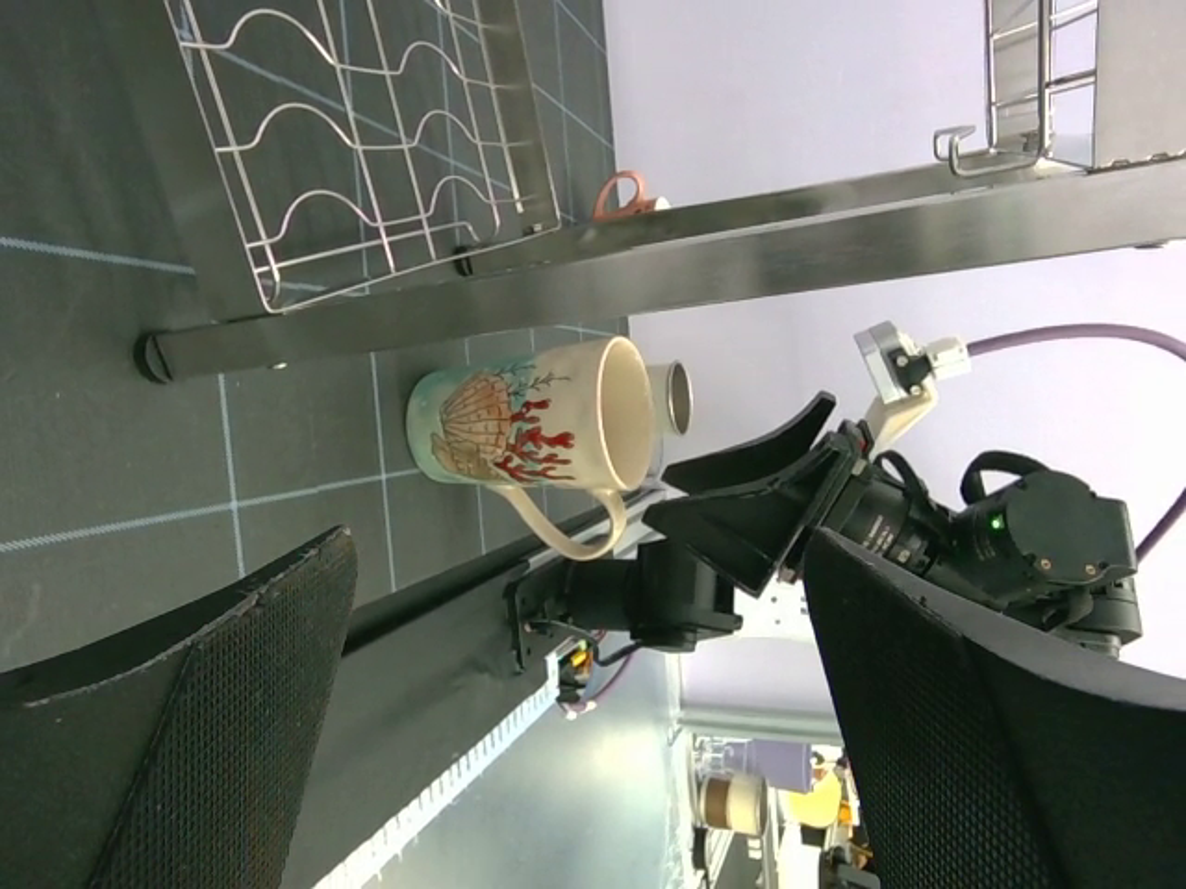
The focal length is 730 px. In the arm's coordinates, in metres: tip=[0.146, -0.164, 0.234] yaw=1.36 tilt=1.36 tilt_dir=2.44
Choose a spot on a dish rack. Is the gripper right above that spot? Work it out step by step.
Dish rack: pixel (380, 156)
Where the gripper would land: left of the picture
Gap right in the picture ≈ 0.189 m
Gap up in the picture ≈ 0.247 m
Picture right, in the arm's axes = (cos(yaw), sin(yaw)) = (cos(1.36), sin(1.36)) = (0.209, 0.978)
Picture up, in the arm's axes = (-sin(yaw), cos(yaw)) = (-0.978, 0.209)
Move = gap right × picture right + gap up × picture up = 0.189 × (0.209, 0.978) + 0.247 × (-0.978, 0.209) = (-0.202, 0.236) m
Target = tip + move = (0.146, -0.164) + (-0.202, 0.236) = (-0.056, 0.072) m
Distance to move = √((-0.202)² + 0.236²) = 0.311 m
Lined up (within 0.02 m)? 0.311 ≥ 0.02, so no
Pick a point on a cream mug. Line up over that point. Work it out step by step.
Cream mug: pixel (558, 417)
Where the gripper would land: left of the picture
Gap right in the picture ≈ 0.223 m
Gap up in the picture ≈ 0.078 m
Picture right, in the arm's axes = (cos(yaw), sin(yaw)) = (cos(1.36), sin(1.36)) = (0.209, 0.978)
Picture up, in the arm's axes = (-sin(yaw), cos(yaw)) = (-0.978, 0.209)
Move = gap right × picture right + gap up × picture up = 0.223 × (0.209, 0.978) + 0.078 × (-0.978, 0.209) = (-0.030, 0.234) m
Target = tip + move = (0.146, -0.164) + (-0.030, 0.234) = (0.116, 0.070) m
Distance to move = √((-0.030)² + 0.234²) = 0.236 m
Lined up to begin with (within 0.02 m)? 0.236 ≥ 0.02, so no
